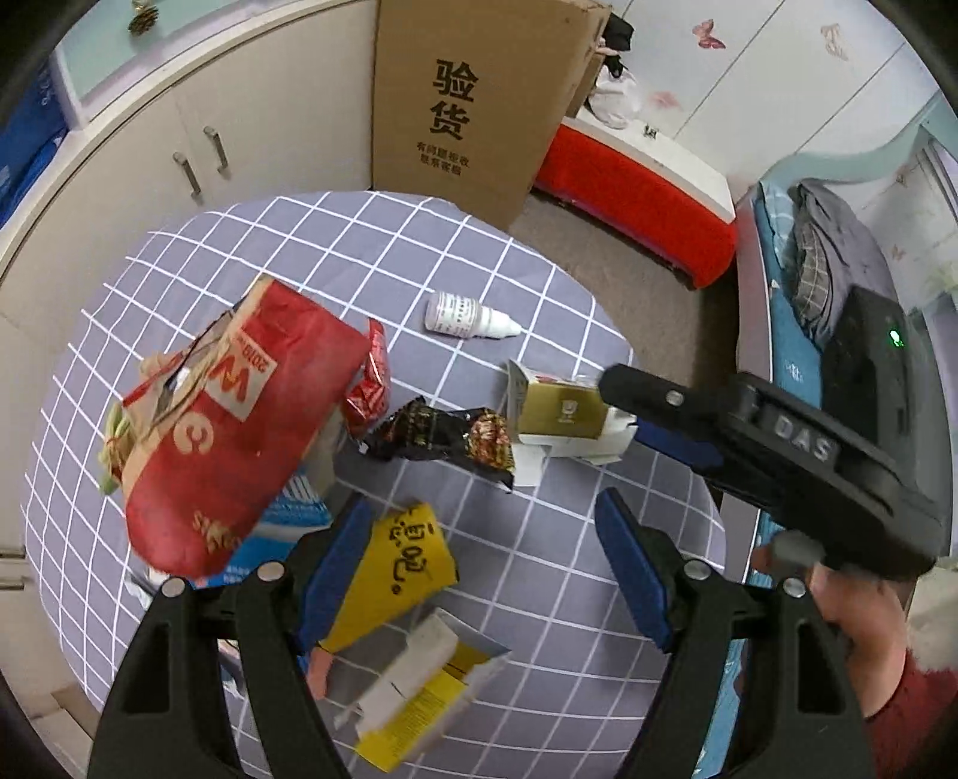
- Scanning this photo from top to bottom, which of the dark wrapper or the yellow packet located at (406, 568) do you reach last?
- The yellow packet.
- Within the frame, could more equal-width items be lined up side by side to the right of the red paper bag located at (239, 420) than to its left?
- Yes.
